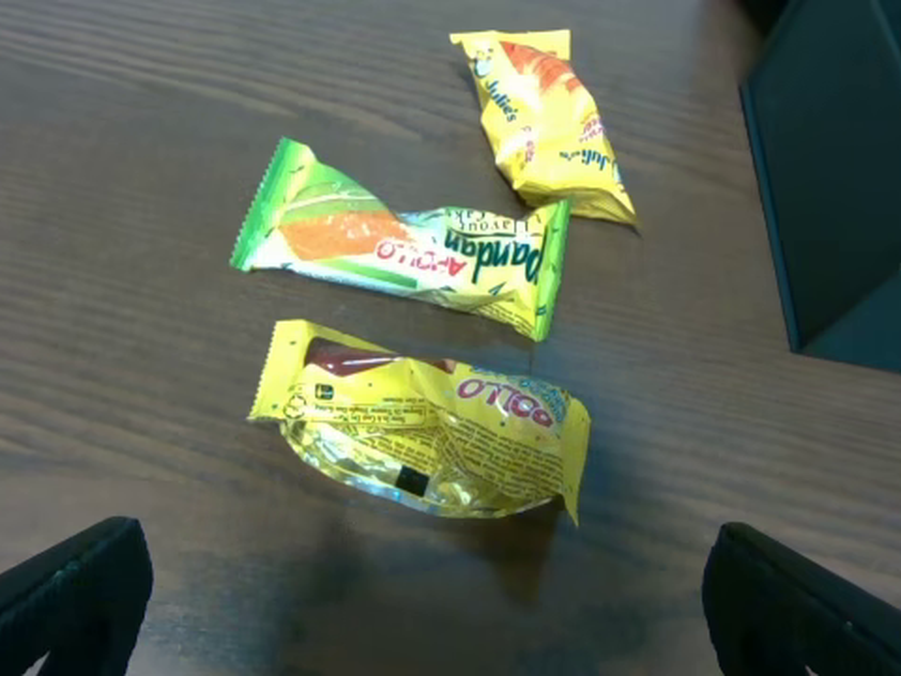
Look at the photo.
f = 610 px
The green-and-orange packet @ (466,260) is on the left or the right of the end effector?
From what I can see, right.

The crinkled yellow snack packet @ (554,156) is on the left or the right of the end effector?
From what I can see, right.

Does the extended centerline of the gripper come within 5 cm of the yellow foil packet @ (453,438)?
yes

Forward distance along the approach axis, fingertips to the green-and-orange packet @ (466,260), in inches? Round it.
Around 6 in forward.

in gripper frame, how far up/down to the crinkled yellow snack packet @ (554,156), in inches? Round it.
It's 1 in up in the gripper's frame.

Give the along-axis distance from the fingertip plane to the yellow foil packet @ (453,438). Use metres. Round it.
Looks like 0.08 m.

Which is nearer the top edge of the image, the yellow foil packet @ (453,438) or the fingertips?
The yellow foil packet @ (453,438) is nearer the top of the image than the fingertips.

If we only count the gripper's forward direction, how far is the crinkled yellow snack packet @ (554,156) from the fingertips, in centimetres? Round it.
19 cm or so.

